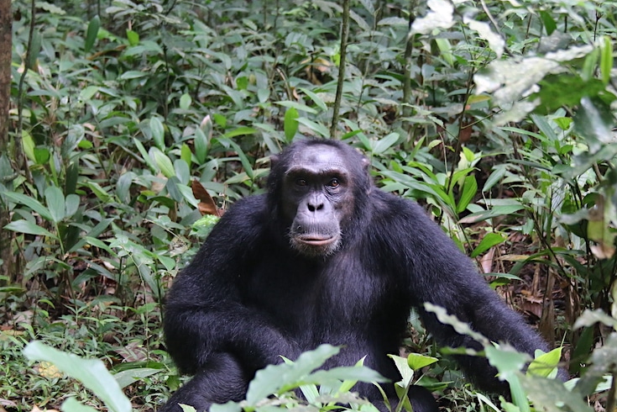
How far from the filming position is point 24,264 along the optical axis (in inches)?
246

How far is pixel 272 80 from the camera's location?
755cm

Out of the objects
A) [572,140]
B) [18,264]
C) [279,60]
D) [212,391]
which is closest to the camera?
[212,391]

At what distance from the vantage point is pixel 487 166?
6924 mm

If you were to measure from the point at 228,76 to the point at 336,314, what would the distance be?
363 centimetres

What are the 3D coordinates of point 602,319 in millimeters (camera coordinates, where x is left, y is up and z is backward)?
(-667, -258, -1948)

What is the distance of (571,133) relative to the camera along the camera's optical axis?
4.92 meters

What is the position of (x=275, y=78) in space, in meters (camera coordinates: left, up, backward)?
(0.29, 1.14, -7.83)

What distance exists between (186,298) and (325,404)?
1.62 m

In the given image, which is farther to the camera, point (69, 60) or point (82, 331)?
point (69, 60)

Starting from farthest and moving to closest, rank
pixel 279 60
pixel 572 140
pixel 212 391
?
pixel 279 60
pixel 572 140
pixel 212 391

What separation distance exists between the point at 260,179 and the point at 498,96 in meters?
4.49

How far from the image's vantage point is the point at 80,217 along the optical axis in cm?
604

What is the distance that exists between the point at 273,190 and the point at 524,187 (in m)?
2.42

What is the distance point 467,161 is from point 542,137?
2.21 feet

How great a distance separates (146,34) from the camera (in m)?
8.84

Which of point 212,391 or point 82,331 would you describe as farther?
point 82,331

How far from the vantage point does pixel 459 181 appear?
5716mm

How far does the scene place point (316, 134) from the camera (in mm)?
6411

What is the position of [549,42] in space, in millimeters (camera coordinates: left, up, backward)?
(-663, 449, -2378)

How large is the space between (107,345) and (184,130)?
7.55 feet

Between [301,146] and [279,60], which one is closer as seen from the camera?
[301,146]

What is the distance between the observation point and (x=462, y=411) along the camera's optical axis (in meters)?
4.68
